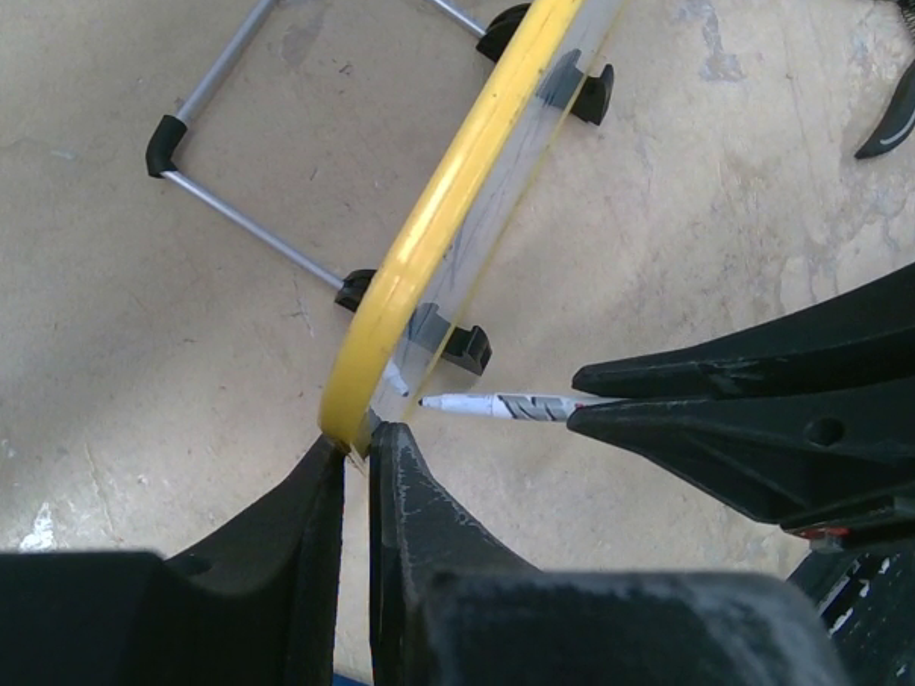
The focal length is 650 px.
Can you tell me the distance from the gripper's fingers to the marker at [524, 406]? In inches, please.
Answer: The fingertips are 4.2 inches from the marker at [524, 406].
